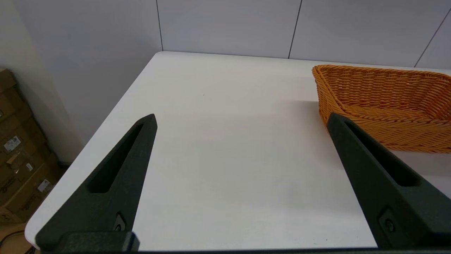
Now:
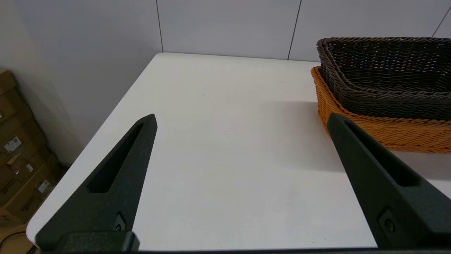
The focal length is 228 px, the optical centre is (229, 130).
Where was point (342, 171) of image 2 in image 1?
[343, 170]
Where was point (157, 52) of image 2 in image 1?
[157, 51]
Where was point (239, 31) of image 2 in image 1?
[239, 30]
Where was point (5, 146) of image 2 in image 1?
[5, 145]
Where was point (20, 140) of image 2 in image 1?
[20, 139]
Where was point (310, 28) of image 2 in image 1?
[311, 27]
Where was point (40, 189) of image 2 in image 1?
[40, 188]
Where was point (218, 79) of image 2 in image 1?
[218, 78]
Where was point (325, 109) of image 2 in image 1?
[326, 108]
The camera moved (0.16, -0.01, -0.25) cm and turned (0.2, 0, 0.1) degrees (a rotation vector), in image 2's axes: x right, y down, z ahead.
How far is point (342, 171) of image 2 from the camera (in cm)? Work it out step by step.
In image 1: (343, 170)
Lens distortion: small
Corrected for the turn = (343, 170) rotated by (-0.2, 0, -0.1) degrees = (343, 171)
Shift in x = 343 − 342 = 1 px, too small to triangulate
Depth ≈ 37.4 cm
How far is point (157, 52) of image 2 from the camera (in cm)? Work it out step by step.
In image 1: (157, 51)
Lens distortion: small
Corrected for the turn = (157, 51) rotated by (-0.2, 0, -0.1) degrees = (157, 52)
Shift in x = 157 − 157 = 0 px, too small to triangulate
Depth ≈ 72.1 cm
